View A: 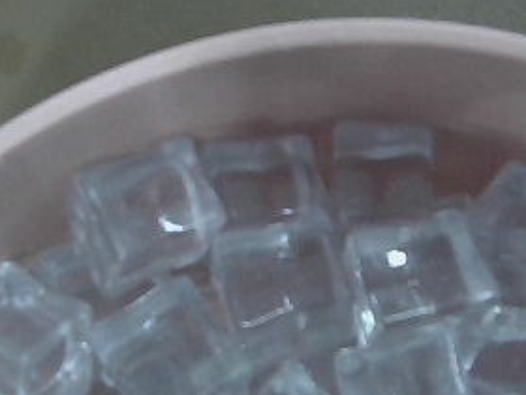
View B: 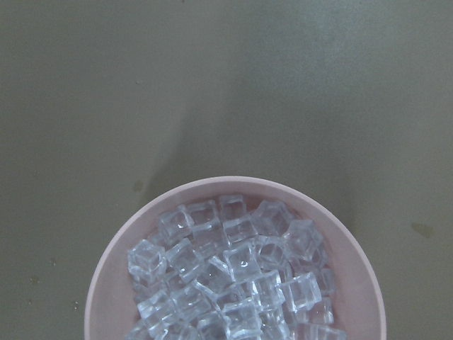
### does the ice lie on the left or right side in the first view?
left

